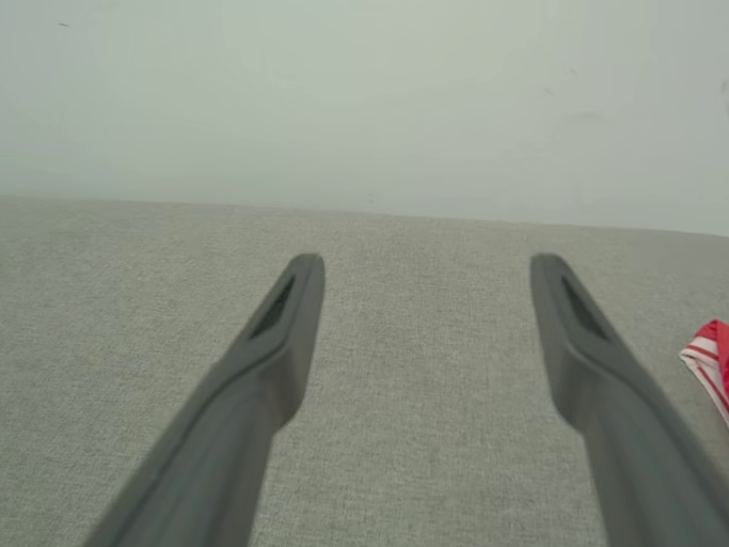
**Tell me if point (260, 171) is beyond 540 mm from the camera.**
yes

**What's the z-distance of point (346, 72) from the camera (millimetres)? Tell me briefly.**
The camera sees point (346, 72) at a depth of 616 mm.

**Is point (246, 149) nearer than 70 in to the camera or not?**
yes

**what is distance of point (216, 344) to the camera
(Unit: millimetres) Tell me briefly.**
Relative to the camera, point (216, 344) sits at a depth of 356 mm.

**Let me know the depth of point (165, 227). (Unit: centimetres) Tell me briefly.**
Point (165, 227) sits 50.7 cm from the camera.

